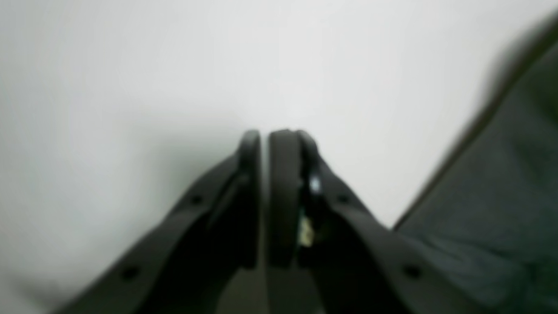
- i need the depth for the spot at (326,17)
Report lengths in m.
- Around 0.127 m.
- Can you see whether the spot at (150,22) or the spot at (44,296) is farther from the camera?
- The spot at (44,296) is the farther one.
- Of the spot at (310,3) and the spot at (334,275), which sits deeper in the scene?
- That's the spot at (310,3).
